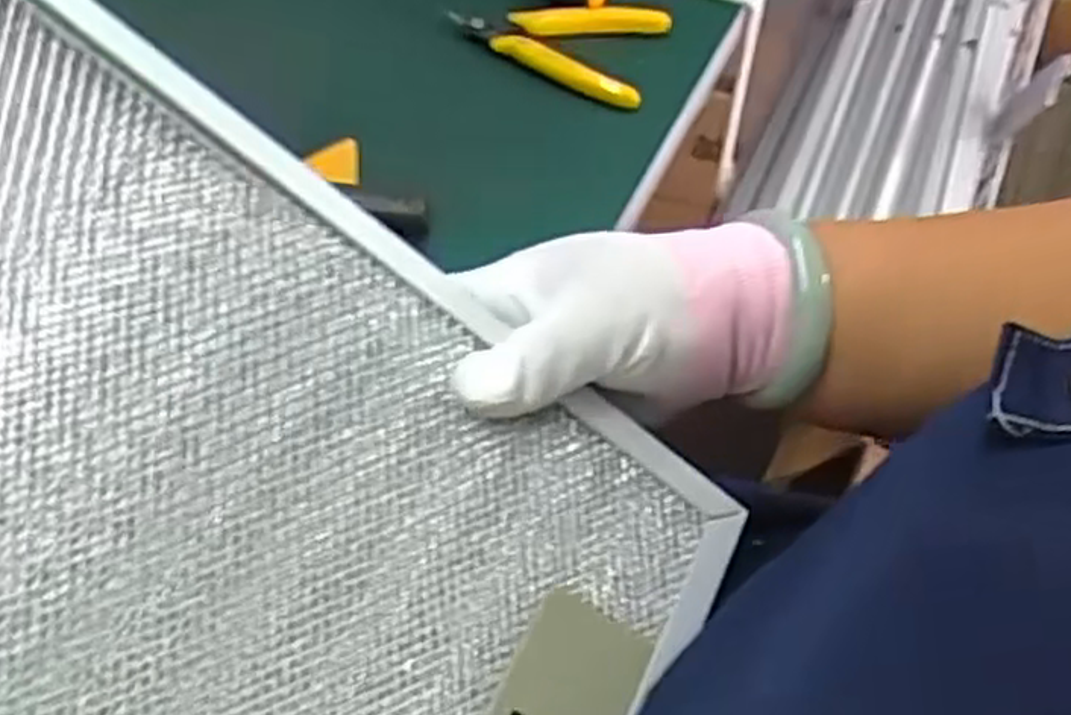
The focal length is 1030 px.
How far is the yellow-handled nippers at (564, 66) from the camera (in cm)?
58.4
